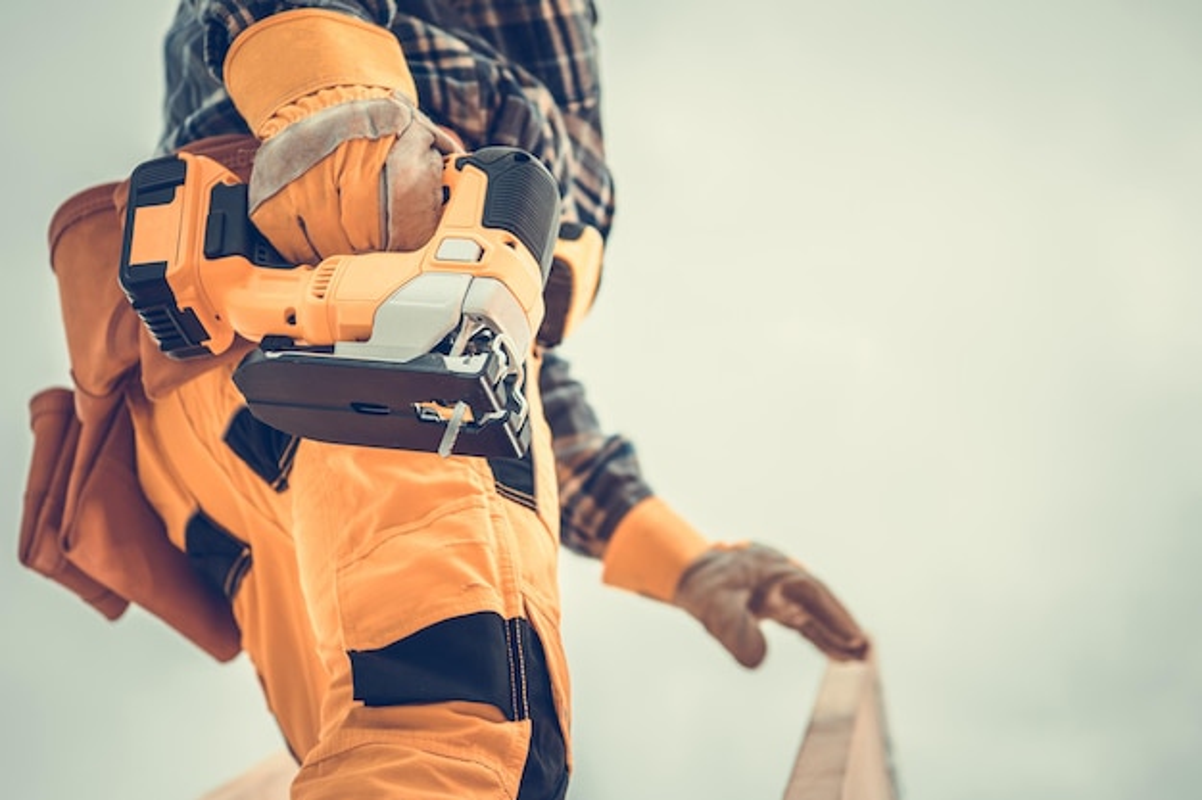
Q: Estimate the black rubber grip's real width, not how big it looks in the image. (Unit: inches) Use a full sentence.
A: The black rubber grip measures 1.9 inches across.
Q: Range to the beige work glove at pixel (726,586) (inches)? Use a full sentence.
A: Seen from the camera, the beige work glove at pixel (726,586) lies at a depth of 58.7 inches.
Q: The black rubber grip at pixel (519,200) is how far from the glove cuff at pixel (312,62) (inches)? Use a full sentence.
A: Measured in 3D, the distance from the glove cuff at pixel (312,62) to the black rubber grip at pixel (519,200) is 6.1 inches.
